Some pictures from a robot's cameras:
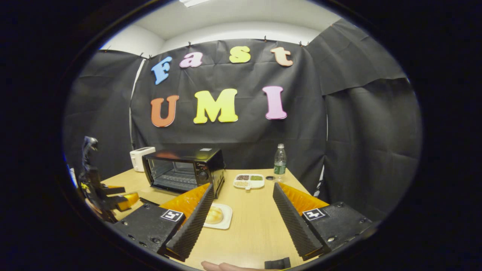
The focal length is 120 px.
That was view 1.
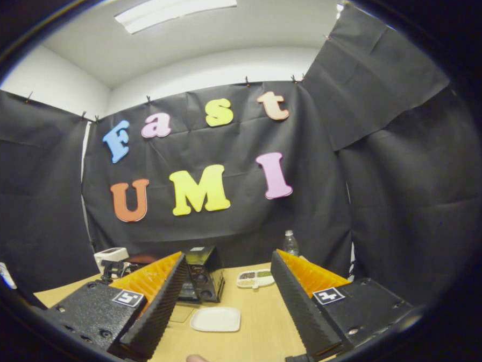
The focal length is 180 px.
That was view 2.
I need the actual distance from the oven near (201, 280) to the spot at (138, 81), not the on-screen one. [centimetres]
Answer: Around 240.3 centimeters.
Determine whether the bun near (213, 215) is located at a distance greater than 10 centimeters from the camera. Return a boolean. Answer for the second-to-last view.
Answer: True
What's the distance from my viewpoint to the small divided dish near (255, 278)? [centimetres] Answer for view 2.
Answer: Depth: 58.5 centimeters.
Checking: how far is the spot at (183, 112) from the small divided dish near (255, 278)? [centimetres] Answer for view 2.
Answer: Around 121.6 centimeters, point to point.
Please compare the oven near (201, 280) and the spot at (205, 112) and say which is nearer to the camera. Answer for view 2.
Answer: It looks like the oven near (201, 280) is nearer.
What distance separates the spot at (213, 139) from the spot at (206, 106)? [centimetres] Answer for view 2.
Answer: I get 31.4 centimeters.
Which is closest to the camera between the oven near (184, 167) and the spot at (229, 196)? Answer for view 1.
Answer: Pretty sure it's the spot at (229, 196).
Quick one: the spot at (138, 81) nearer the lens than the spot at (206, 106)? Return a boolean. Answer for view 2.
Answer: False
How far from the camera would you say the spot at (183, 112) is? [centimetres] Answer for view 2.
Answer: 109.6 centimeters.
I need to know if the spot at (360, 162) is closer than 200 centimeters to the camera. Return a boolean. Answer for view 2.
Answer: True
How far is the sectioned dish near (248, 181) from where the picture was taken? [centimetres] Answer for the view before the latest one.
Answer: The camera is 55.9 centimeters from the sectioned dish near (248, 181).
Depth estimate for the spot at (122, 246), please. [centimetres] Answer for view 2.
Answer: About 87.0 centimeters from the camera.
